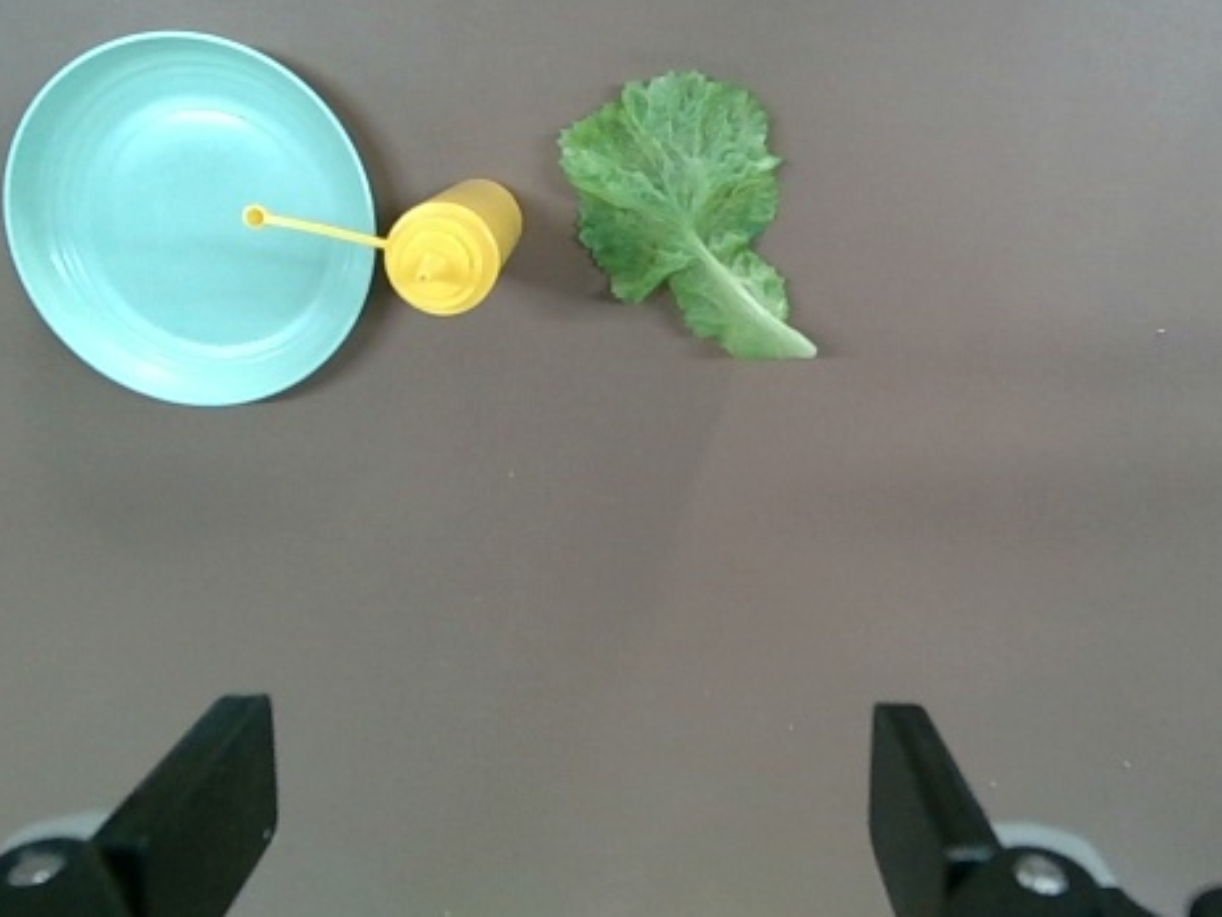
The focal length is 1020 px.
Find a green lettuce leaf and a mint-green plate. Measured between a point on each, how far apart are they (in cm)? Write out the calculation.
Green lettuce leaf: pixel (670, 164), depth ≈ 53.9 cm
Mint-green plate: pixel (143, 154), depth ≈ 55.0 cm
Difference in the image plane ≈ 28.6 cm
Depth difference = 55.0 - 53.9 = 1.1 cm
Total distance = √(difference in the image plane² + depth difference²) = √(28.6² + 1.1²) = 28.6 cm
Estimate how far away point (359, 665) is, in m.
0.626
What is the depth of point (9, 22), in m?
0.540
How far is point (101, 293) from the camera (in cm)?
56.3
